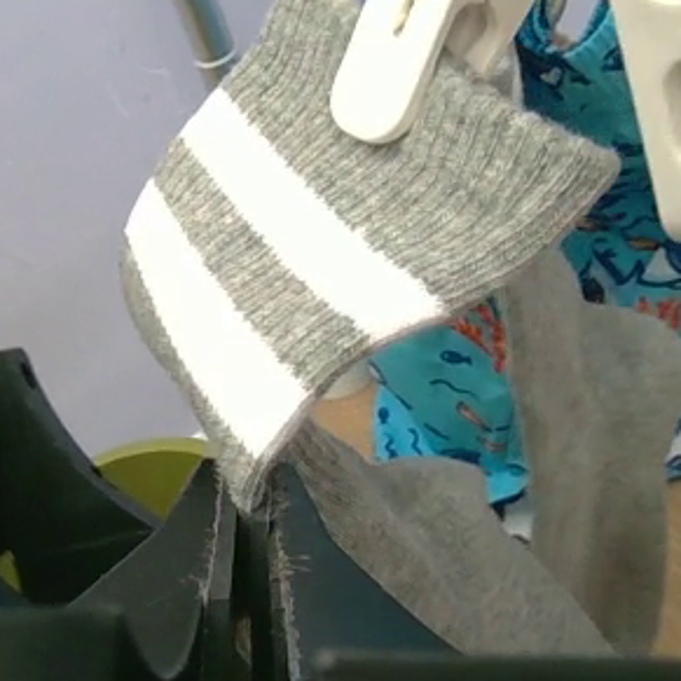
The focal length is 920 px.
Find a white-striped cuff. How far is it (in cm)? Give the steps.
Location: (331, 253)
Edges: (212, 423), (453, 71)
Span in pixels = sqrt((453 - 212)^2 + (423 - 71)^2) = 427 px
True span: about 5.7 cm
Depth = focal length * true span / span in pixels = 920 * 5.7 / 427 = 12.3 cm
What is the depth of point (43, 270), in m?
0.59
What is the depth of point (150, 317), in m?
0.15
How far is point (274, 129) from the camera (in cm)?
13.8
